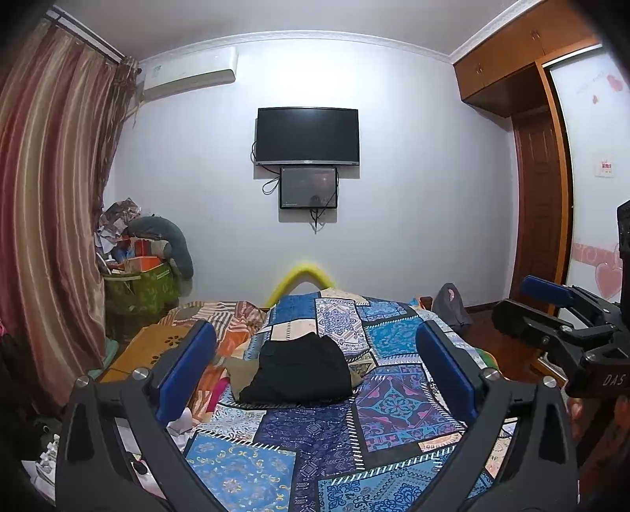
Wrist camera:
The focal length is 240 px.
Query: Next: pixel (299,462) or pixel (258,62), which is closer to the camera?
Result: Pixel (299,462).
Query: Say which is more distant from the camera: pixel (234,313) or pixel (507,319).
Result: Pixel (234,313).
Query: What is the true 3D distance from pixel (387,163) to pixel (336,128)? In meters, please. Roughly is fine.
Result: 0.5 meters.
Query: What depth does the camera see pixel (192,248) at? In meters, please. Roughly is fine.
Result: 1.7 meters.
Query: how far is pixel (258,62) from pixel (234,313) in real life
In meters, please. Roughly is fine.
Result: 1.9 meters.
Query: Distance from pixel (192,248) to pixel (299,462)? In meters, please. Roughly is fine.
Result: 1.7 meters.
Query: Guess how far pixel (336,128) is from the lens. In meters, please. Roughly is fine.
Result: 1.6 meters.
